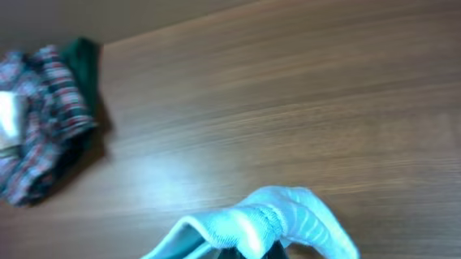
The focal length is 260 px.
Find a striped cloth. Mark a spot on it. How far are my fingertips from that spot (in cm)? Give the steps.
Where the fingertips would meet: pixel (256, 242), depth ≈ 9.5 cm
Striped cloth: pixel (35, 75), depth ≈ 49.1 cm
Ahead = object depth − fingertip depth = 49.1 − 9.5 = 39.6 cm
Right of the fingertips ≈ -41.8 cm
Down from the fingertips ≈ -16.5 cm
Total distance = √(ahead² + right² + down²) = √(39.6² + (-41.8)² + (-16.5)²) = 59.9 cm
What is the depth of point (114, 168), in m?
0.499
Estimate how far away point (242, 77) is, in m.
0.478
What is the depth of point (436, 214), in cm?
34.7
